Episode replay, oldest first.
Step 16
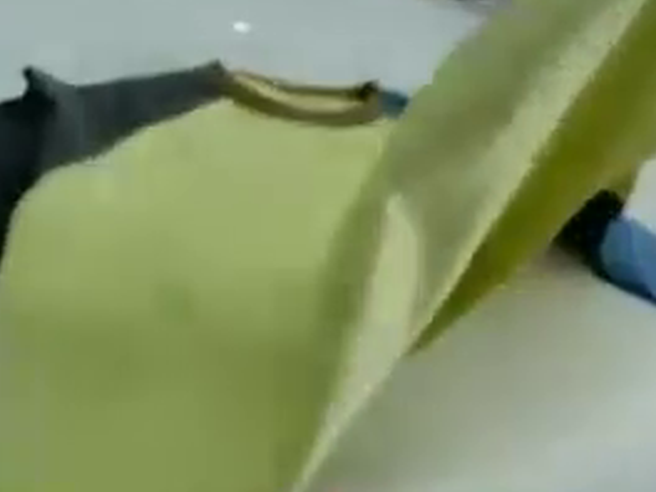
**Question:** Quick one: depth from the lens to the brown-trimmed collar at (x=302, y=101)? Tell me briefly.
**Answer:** Somewhere near 35.3 centimetres.

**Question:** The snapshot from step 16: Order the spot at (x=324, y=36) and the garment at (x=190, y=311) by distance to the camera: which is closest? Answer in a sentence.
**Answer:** The garment at (x=190, y=311) sits closer.

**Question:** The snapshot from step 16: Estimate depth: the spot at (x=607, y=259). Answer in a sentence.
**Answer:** The depth is 30.9 centimetres.

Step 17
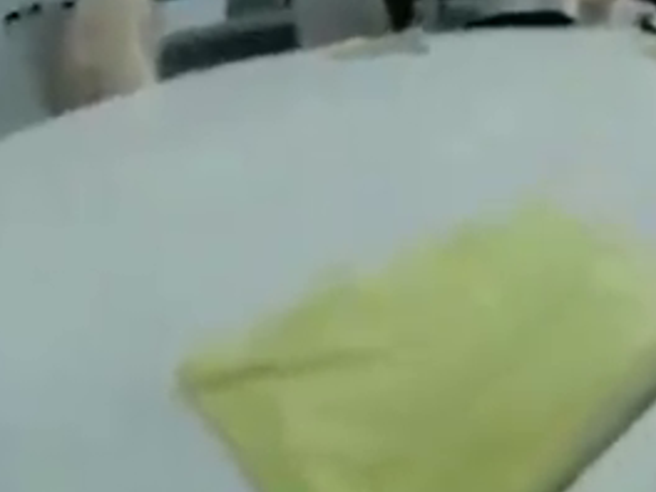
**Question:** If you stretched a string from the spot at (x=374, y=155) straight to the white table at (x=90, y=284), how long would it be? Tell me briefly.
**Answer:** About 35.7 centimetres, straight-line.

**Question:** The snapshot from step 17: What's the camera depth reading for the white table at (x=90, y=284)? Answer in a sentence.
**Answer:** I'd say 45.5 centimetres.

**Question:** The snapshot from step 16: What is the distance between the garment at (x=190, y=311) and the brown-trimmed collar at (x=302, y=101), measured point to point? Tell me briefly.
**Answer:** Roughly 21.1 centimetres in a straight line.

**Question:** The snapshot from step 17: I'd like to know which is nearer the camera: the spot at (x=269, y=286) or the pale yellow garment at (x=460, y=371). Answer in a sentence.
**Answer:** The nearer one is the pale yellow garment at (x=460, y=371).

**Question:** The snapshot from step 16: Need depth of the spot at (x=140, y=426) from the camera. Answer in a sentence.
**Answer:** That's 14.3 centimetres.

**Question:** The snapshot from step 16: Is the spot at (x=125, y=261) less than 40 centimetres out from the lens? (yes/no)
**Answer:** Yes

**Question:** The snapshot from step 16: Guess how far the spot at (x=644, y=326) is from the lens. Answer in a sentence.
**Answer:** I'd estimate 26.8 centimetres.

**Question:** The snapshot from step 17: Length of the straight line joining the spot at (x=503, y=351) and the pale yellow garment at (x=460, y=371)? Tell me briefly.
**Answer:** About 3.6 centimetres, straight-line.

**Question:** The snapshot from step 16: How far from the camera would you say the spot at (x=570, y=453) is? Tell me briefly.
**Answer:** Maybe 18.0 centimetres.

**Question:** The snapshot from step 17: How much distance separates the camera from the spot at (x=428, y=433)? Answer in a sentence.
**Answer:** Its depth is about 28.3 centimetres.

